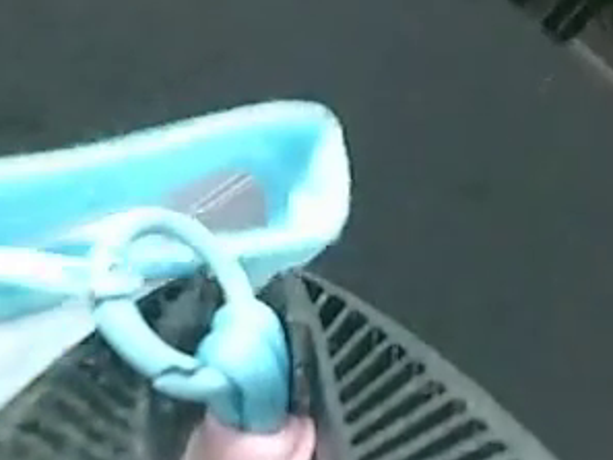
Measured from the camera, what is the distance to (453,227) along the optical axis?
39.6 cm

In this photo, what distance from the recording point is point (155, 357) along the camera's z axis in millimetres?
109

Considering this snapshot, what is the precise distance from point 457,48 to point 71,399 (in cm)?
37.5

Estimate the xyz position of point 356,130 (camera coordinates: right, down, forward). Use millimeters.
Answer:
(22, -43, 404)

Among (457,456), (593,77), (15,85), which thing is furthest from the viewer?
(593,77)

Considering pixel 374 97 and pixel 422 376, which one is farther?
pixel 374 97

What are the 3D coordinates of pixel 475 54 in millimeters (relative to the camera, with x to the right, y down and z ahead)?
(83, -86, 452)

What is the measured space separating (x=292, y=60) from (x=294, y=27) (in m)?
0.02

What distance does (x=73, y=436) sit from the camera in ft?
0.32

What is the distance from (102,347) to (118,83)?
0.908 feet

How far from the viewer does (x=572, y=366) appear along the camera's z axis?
0.38 meters

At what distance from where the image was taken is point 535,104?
44.8 cm

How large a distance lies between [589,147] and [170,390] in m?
0.37

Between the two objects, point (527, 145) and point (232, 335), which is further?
point (527, 145)

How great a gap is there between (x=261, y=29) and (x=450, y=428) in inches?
13.11

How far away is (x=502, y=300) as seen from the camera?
1.269 feet

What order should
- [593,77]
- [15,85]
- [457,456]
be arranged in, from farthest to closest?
[593,77]
[15,85]
[457,456]

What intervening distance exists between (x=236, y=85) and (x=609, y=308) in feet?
0.61

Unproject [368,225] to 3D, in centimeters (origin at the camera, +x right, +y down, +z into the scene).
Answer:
(2.5, -0.2, 38.1)

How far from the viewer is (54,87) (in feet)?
1.19

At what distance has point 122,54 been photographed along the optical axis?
382mm

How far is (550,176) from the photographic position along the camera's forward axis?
0.43 m

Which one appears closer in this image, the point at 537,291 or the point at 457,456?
the point at 457,456
